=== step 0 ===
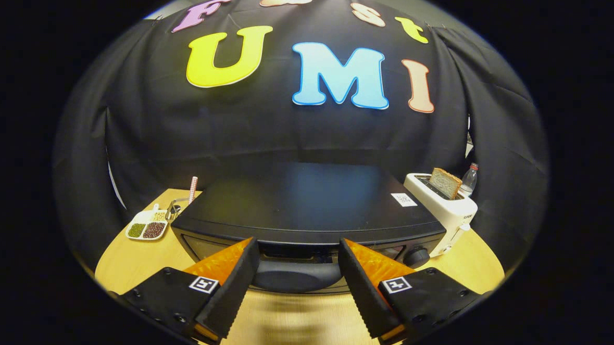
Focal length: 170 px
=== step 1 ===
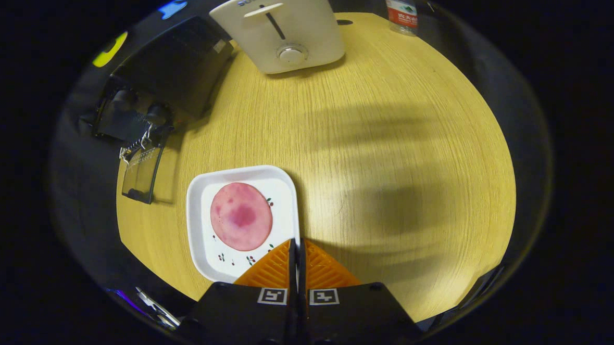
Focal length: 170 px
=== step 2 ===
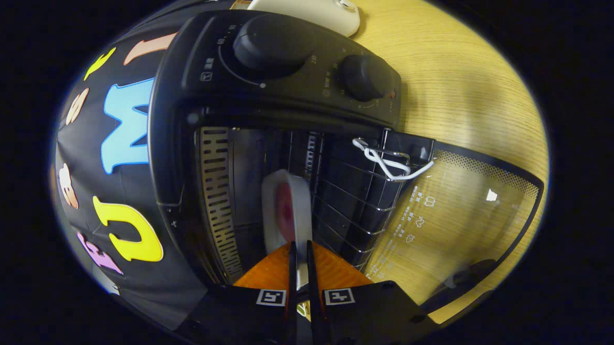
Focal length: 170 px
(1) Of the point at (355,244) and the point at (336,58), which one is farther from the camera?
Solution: the point at (355,244)
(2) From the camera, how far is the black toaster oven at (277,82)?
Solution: 6.9 centimeters
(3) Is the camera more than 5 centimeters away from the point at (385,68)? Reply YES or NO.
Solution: YES
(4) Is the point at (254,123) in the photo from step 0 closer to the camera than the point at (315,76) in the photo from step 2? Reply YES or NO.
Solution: NO
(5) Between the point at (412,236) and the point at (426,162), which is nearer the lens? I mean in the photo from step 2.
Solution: the point at (426,162)
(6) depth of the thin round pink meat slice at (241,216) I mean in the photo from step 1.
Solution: 16.9 centimeters
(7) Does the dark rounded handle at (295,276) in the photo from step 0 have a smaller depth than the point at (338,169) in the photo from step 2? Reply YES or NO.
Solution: YES
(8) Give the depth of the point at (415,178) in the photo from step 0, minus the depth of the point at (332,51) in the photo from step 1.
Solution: 22.3 centimeters
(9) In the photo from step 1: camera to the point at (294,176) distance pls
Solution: 17.1 centimeters
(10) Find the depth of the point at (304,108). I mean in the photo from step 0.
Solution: 53.7 centimeters
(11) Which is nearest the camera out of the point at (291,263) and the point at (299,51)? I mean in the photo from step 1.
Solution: the point at (291,263)
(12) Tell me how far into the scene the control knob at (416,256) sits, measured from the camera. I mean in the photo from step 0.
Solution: 15.5 centimeters
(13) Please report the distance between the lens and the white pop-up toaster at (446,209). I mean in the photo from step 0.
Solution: 24.7 centimeters
